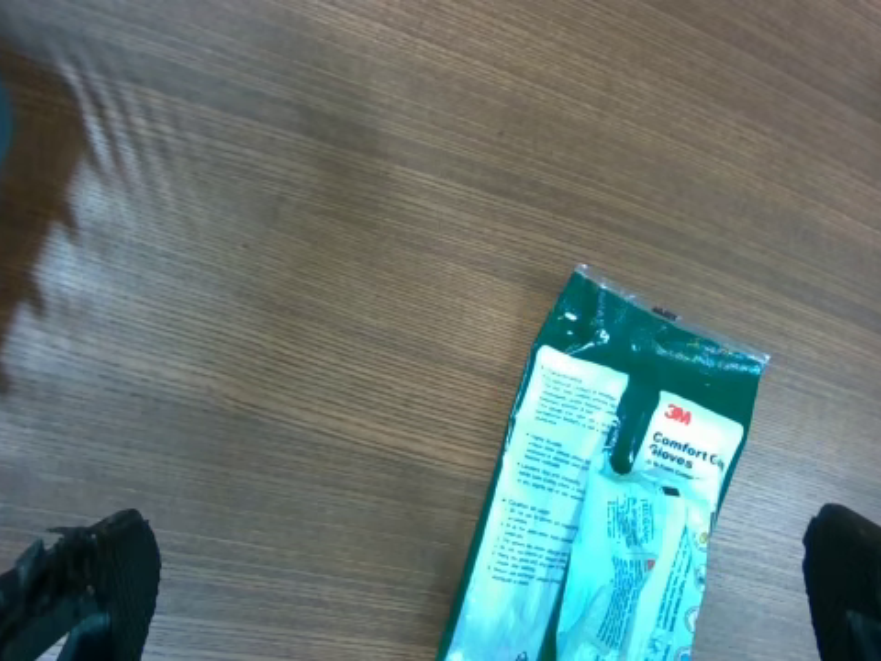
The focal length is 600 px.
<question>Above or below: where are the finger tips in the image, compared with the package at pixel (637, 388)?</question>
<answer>Below.</answer>
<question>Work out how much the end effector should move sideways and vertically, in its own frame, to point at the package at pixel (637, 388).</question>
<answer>Right: 0.075 m / down: 0.093 m.</answer>
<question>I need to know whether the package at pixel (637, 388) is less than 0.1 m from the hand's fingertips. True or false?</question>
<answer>False.</answer>
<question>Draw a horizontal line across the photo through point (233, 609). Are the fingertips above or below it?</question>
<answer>Above.</answer>
